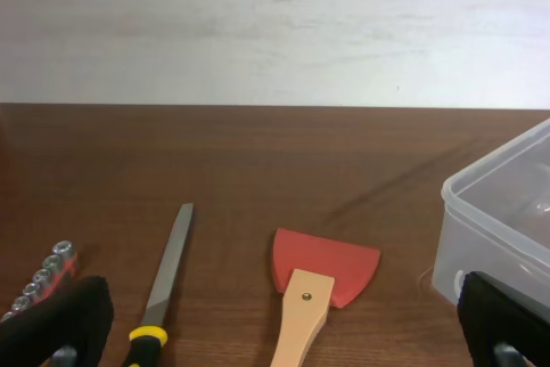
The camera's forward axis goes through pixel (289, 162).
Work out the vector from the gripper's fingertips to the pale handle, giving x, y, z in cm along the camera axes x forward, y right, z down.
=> (18.1, 1.4, 7.1)
